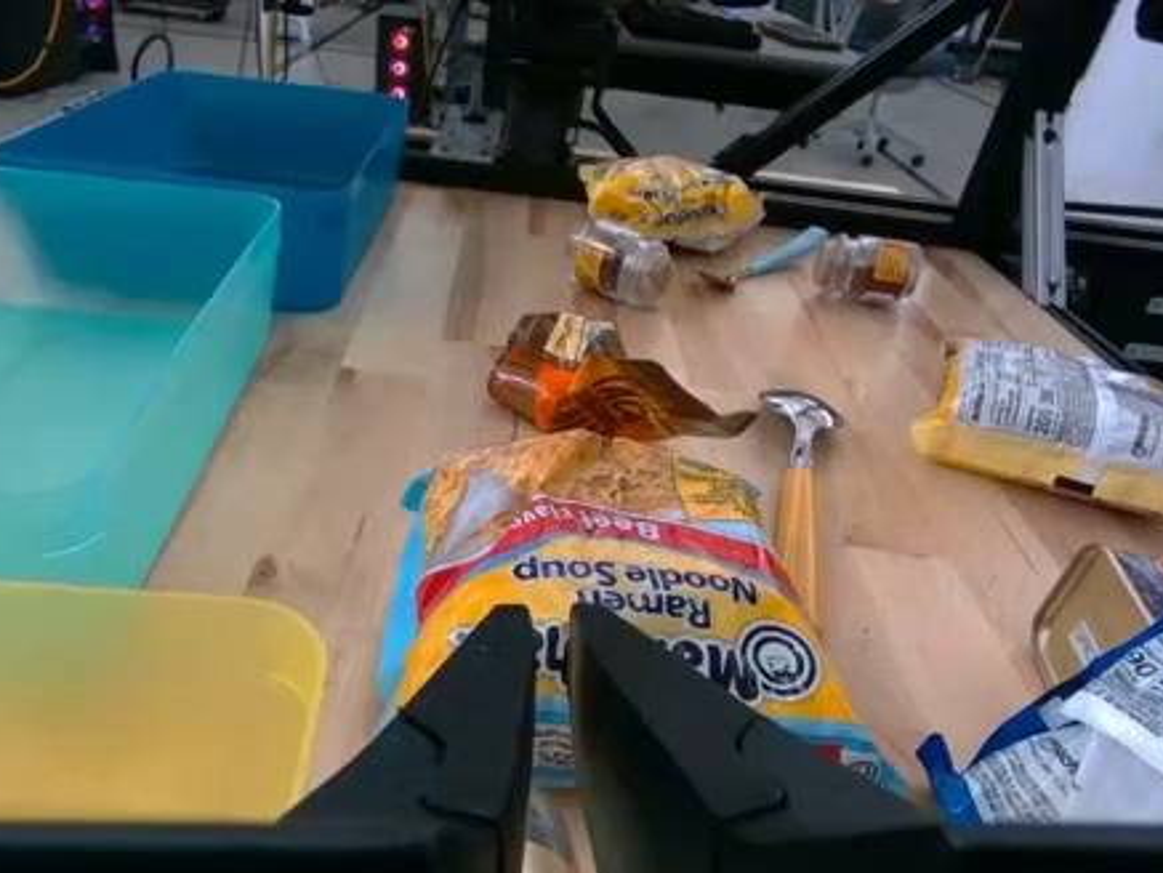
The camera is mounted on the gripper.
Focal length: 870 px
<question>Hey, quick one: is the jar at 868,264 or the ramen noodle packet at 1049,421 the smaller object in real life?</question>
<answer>the jar</answer>
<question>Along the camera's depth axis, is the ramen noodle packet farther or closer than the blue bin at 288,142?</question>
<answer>closer</answer>
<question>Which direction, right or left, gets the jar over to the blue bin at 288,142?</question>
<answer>left</answer>
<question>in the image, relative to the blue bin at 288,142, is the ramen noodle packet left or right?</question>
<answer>right</answer>
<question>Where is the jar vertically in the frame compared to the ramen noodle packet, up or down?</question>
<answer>up</answer>
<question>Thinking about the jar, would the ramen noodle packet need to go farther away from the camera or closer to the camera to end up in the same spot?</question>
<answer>farther</answer>
